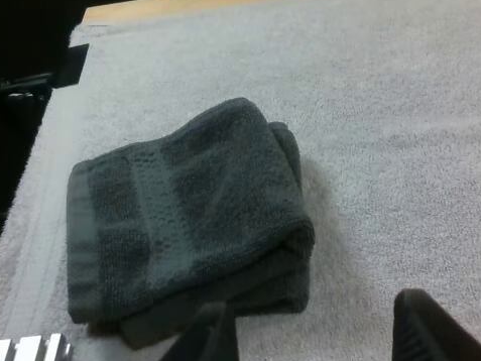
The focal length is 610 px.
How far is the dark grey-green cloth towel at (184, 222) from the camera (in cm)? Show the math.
Real size: about 14.1 cm
Edges: (67, 248), (302, 197)
Apparent size = sqrt((302 - 67)^2 + (248 - 197)^2) = 240 px
Depth = focal length * real size / apparent size = 610 * 14.1 / 240 = 35.8 cm
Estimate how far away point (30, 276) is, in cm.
42.3
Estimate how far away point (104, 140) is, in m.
0.524
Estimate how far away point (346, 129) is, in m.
0.470
